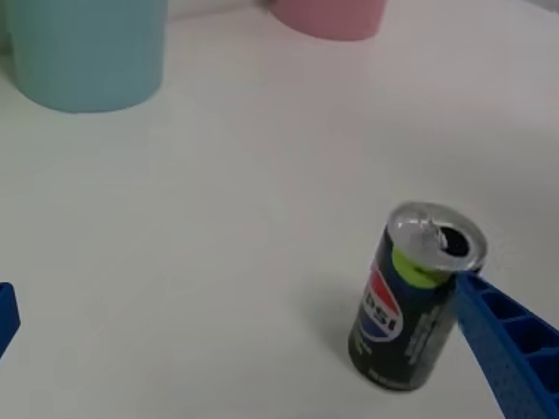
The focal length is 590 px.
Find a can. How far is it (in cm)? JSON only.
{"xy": [417, 302], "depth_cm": 30.1}
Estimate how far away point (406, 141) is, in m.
0.580
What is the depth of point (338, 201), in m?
0.491
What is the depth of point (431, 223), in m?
0.314
